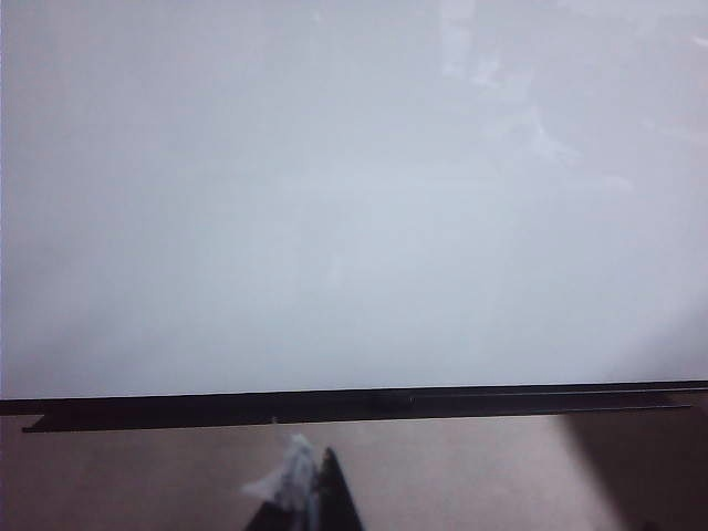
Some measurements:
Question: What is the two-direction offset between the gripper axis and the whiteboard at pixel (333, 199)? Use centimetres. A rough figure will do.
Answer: 2 cm left, 6 cm down.

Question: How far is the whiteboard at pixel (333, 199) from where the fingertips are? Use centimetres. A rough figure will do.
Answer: 31 cm.

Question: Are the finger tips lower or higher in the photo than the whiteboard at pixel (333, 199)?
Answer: Lower.

